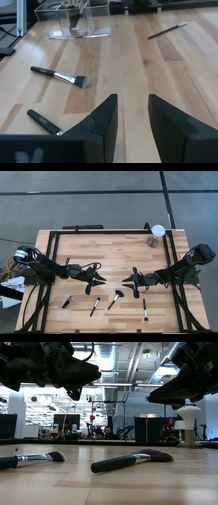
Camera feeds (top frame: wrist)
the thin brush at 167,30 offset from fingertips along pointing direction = 14 in
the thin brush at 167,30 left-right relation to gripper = Right
